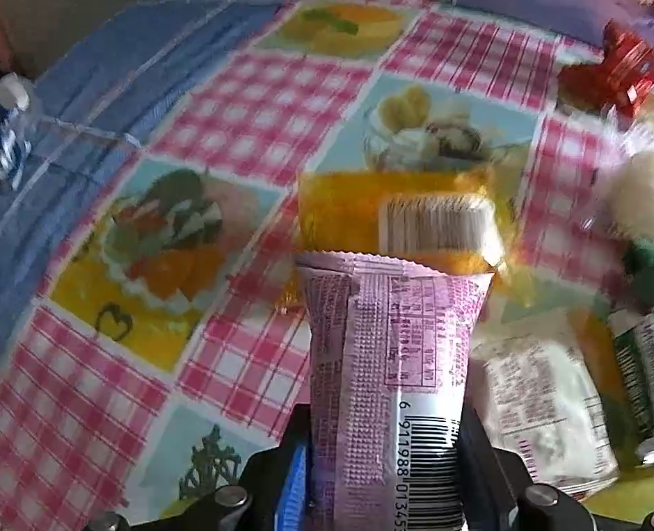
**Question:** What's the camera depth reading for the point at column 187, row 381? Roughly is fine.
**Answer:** Approximately 19 cm.

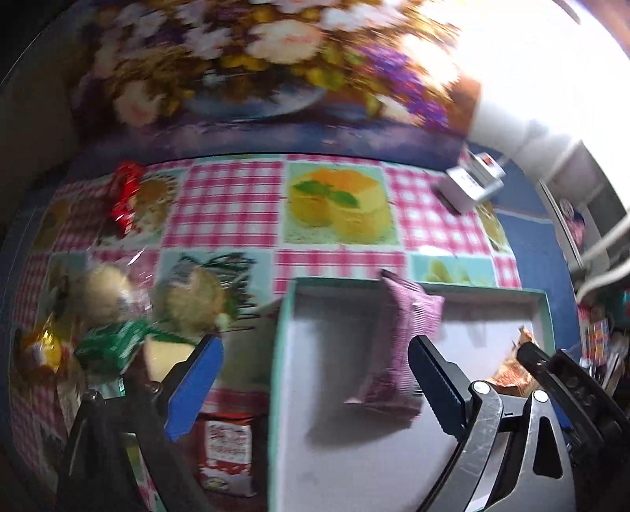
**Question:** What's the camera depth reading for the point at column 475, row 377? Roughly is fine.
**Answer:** Approximately 18 cm.

